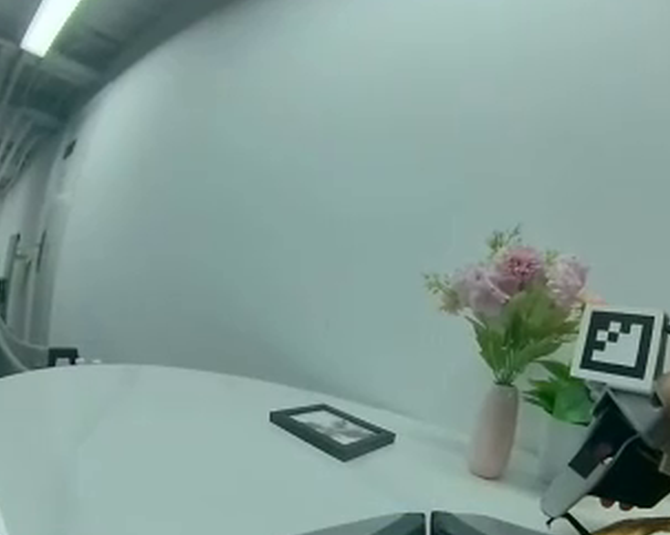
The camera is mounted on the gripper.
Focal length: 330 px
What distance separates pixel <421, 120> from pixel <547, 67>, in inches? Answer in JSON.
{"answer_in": 11.8}
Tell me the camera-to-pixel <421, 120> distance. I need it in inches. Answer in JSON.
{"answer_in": 29.5}
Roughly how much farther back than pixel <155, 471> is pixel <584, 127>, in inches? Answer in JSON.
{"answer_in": 9.6}
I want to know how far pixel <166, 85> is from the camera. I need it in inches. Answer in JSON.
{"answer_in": 66.0}
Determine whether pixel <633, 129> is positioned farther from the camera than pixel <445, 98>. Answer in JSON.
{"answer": false}
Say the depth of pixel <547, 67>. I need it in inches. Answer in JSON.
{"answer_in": 24.0}
